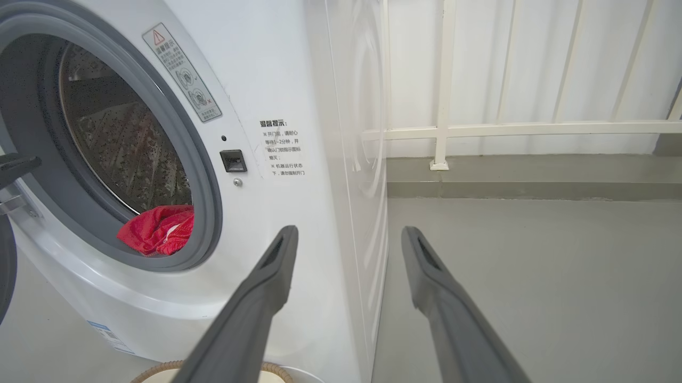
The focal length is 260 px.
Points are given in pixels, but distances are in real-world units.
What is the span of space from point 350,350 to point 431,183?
0.706 meters

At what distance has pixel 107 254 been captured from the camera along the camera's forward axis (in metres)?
0.385

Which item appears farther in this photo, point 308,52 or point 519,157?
point 519,157

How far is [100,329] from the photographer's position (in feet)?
1.706

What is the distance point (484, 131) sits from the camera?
947mm

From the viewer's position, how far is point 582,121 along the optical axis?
90.9 centimetres

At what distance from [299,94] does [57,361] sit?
0.900m

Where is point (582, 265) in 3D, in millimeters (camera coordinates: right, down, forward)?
(589, 185, 610)

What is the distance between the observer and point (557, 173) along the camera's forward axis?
0.871 meters

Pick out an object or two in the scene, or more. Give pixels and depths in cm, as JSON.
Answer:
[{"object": "white railing", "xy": [442, 128], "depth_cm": 92.3}]

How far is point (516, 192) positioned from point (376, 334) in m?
0.707

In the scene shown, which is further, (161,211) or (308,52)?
(161,211)

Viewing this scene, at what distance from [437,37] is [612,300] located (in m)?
0.843

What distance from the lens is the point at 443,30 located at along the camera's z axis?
0.793 metres

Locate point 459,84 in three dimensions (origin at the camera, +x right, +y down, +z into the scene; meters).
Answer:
(0.433, -0.381, 0.936)

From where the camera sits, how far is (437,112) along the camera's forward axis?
0.943 m

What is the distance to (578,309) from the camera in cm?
52.2

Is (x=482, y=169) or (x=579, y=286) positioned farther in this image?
(x=482, y=169)
